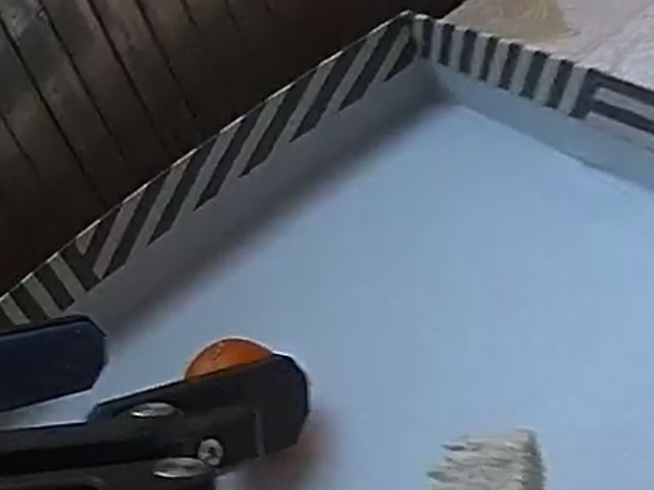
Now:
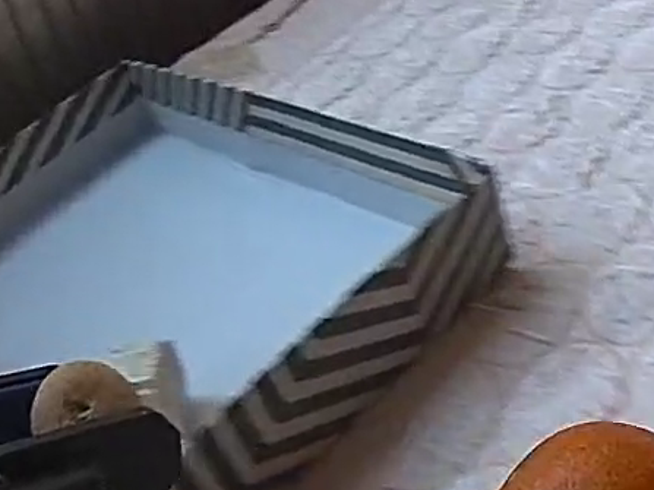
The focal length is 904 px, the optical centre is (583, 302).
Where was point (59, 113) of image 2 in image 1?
[319, 74]
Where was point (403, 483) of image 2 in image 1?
out of view
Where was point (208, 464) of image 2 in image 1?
out of view
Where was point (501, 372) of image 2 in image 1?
out of view
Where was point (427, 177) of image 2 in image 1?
out of view
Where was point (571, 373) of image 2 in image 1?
out of view
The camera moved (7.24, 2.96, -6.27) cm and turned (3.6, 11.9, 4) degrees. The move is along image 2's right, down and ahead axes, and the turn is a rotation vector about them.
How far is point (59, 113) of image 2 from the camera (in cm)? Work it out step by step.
Match in image 1: (319, 74)
Lens distortion: too large to triangulate
Estimated depth ≈ 34.0 cm
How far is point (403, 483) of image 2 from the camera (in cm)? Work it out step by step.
Match in image 1: out of view, so can't triangulate
Estimated depth ≈ 22.6 cm
